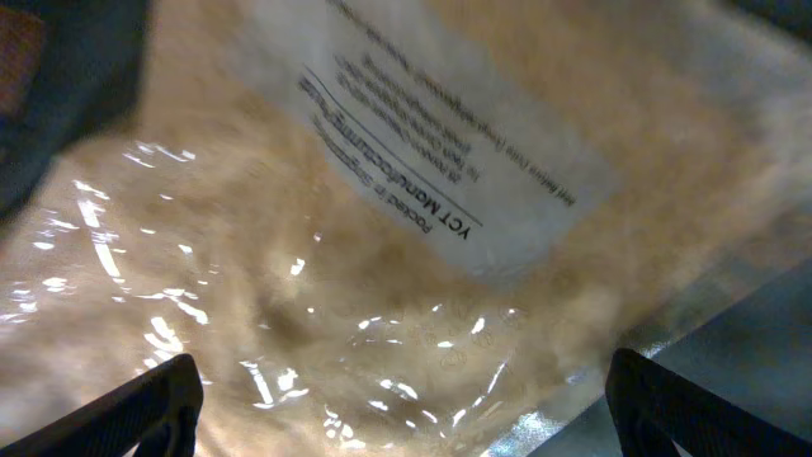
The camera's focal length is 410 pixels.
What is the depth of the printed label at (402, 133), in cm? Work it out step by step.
Real size ≈ 3.4 cm
Opposite edges: (355, 187), (478, 48)
Apparent size = √((478 − 355)² + (187 − 48)²) = 186 px
Depth = focal length × real size ÷ apparent size = 410 × 3.4 ÷ 186 = 7.5 cm
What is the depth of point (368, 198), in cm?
8.3
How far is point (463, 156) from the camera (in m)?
0.08
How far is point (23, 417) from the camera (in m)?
0.12
